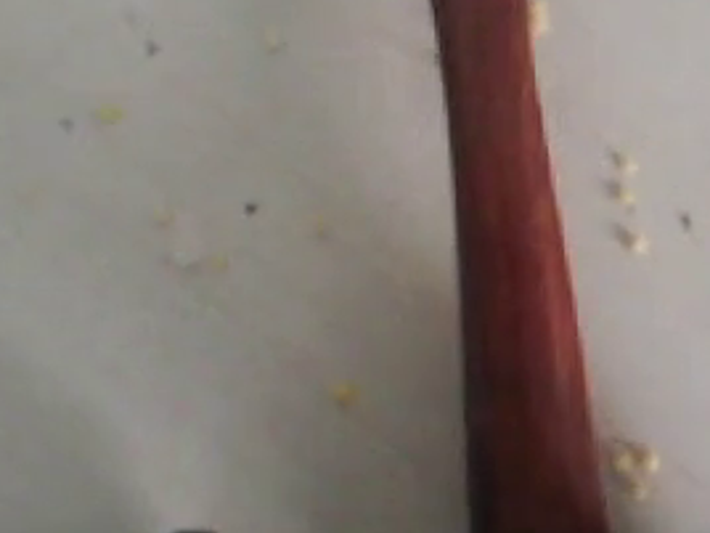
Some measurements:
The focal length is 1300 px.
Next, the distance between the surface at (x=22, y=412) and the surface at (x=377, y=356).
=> Roughly 3.4 centimetres.
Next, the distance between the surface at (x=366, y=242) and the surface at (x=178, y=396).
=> Roughly 2.3 centimetres.
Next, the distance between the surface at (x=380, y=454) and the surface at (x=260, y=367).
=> Roughly 1.4 centimetres.
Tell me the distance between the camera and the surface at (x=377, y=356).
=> Roughly 12.7 centimetres.
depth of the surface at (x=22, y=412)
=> Roughly 12.8 centimetres.
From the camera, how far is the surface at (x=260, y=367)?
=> Roughly 12.8 centimetres.
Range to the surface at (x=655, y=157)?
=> Roughly 12.6 centimetres.
